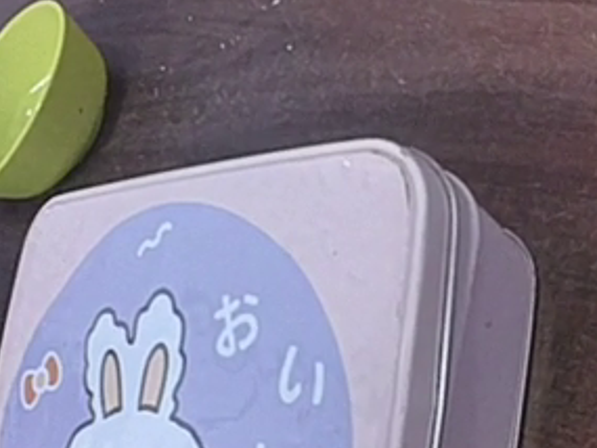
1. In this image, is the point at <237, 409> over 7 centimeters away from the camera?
yes
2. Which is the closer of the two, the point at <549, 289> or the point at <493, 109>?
point at <549, 289>
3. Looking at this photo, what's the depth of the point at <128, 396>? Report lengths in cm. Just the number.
20.5
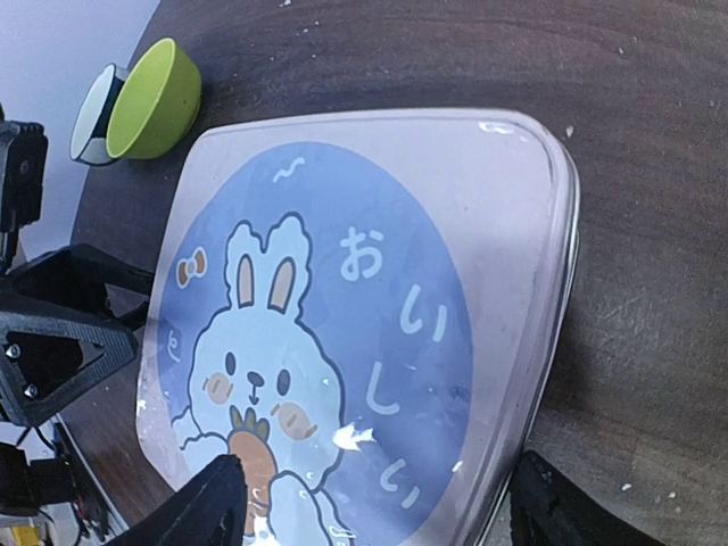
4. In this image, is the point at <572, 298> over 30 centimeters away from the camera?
no
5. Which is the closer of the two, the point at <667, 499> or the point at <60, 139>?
point at <667, 499>
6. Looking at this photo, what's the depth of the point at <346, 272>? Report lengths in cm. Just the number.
11.8
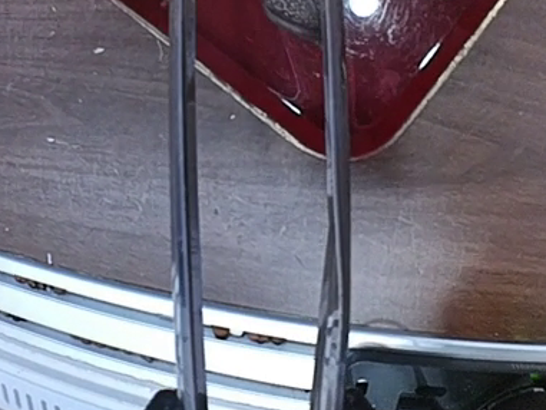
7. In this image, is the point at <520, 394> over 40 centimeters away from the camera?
no
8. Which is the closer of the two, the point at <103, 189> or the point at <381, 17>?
point at <381, 17>
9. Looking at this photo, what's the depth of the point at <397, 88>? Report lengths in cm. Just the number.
19.6
